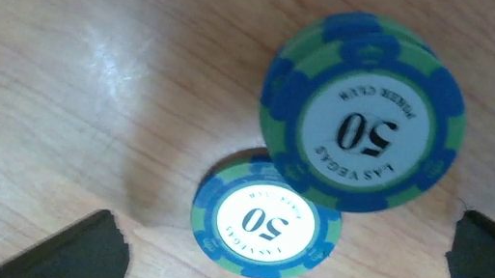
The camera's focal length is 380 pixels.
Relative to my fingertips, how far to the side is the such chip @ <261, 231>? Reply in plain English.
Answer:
The left-right offset of the such chip @ <261, 231> with respect to the end effector is 0.007 m left.
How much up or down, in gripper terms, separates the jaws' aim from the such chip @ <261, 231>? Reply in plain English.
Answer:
The up/down offset of the such chip @ <261, 231> from the tool axis, in the gripper's own frame, is 0.004 m down.
